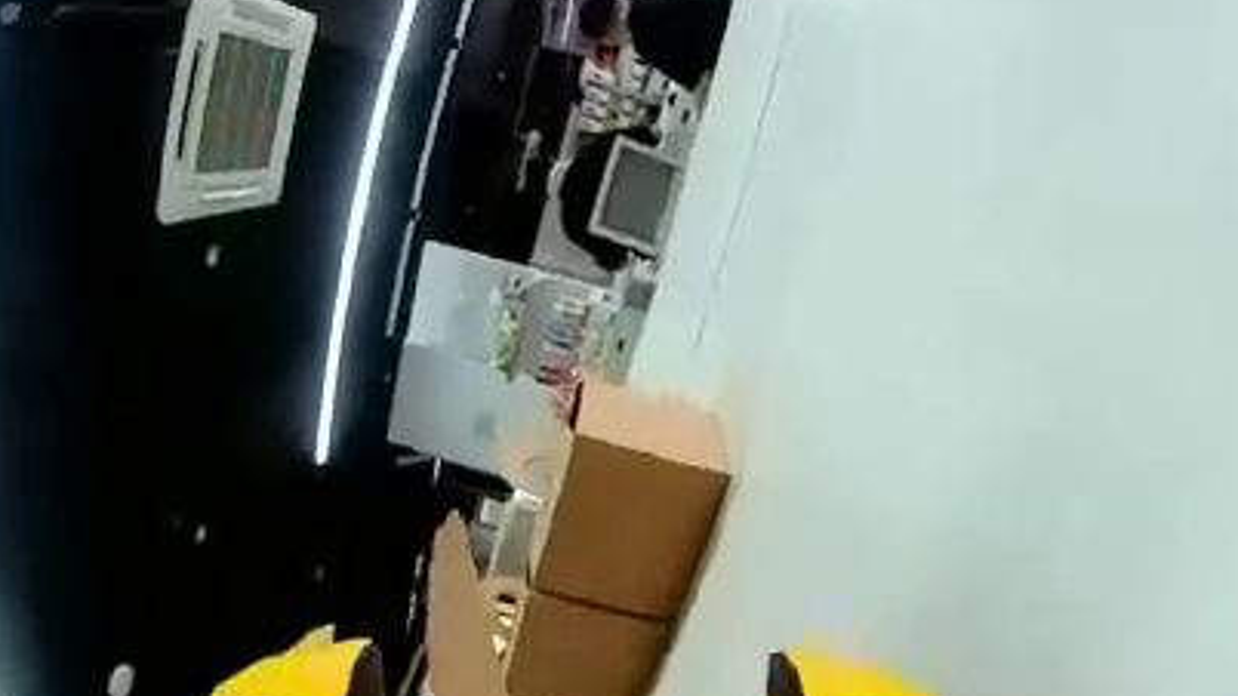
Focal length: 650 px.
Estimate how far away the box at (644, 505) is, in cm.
32.9
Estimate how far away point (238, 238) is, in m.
2.721
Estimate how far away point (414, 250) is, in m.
5.162
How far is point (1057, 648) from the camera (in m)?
0.084
